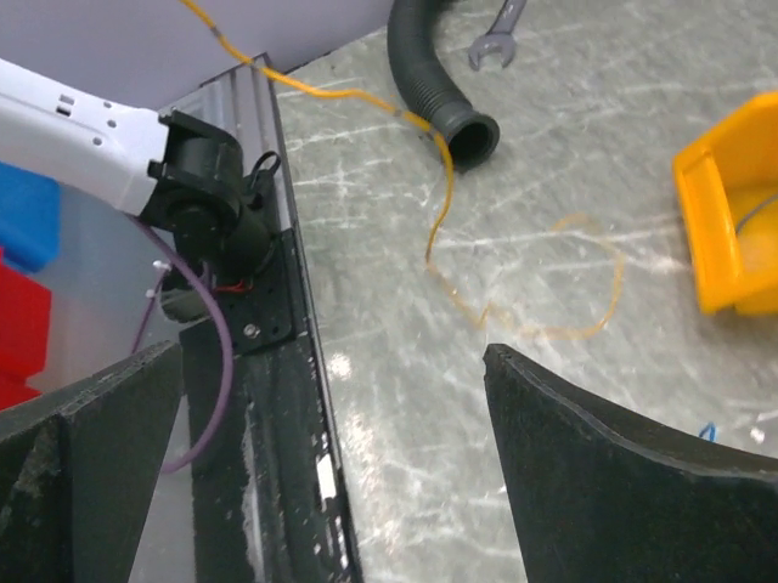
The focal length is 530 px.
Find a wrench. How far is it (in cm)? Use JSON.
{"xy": [497, 41], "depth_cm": 51.9}
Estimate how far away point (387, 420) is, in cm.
38.9
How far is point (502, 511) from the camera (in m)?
0.34
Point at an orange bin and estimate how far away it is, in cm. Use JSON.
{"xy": [761, 173], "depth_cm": 35.7}
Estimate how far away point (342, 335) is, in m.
0.44
